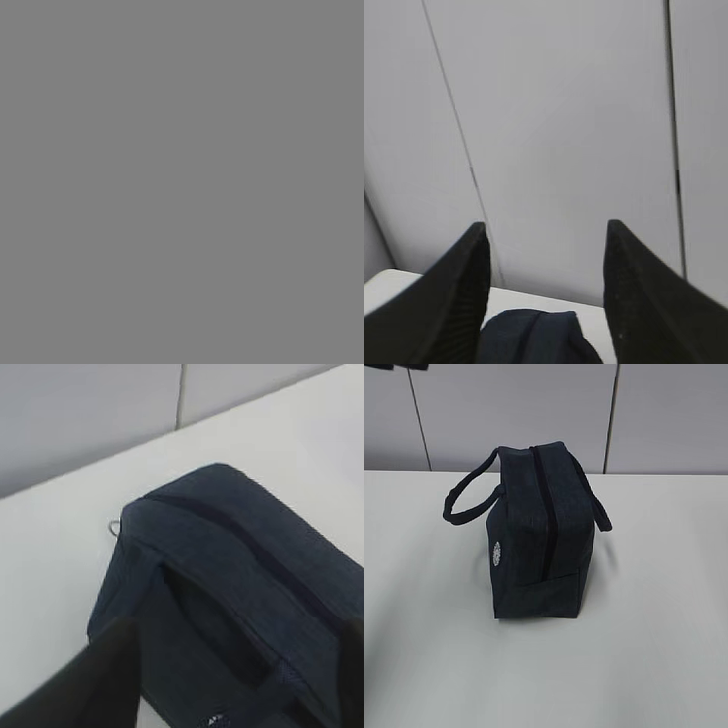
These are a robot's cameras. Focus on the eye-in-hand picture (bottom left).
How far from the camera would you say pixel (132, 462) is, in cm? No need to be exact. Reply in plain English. Along the camera's viewing axis, pixel (132, 462) is 59 centimeters out.
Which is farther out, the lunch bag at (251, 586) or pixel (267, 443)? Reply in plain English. Of the lunch bag at (251, 586) and pixel (267, 443), the one sitting further away is pixel (267, 443).
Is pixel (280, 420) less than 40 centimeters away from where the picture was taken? no
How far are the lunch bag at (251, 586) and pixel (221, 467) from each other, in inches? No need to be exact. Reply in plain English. The distance of the lunch bag at (251, 586) from pixel (221, 467) is about 5 inches.
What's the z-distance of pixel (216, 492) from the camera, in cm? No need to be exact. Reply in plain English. Looking through the camera, pixel (216, 492) is about 35 centimeters away.
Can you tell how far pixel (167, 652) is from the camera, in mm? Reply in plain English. From where the picture was taken, pixel (167, 652) is about 346 millimeters away.
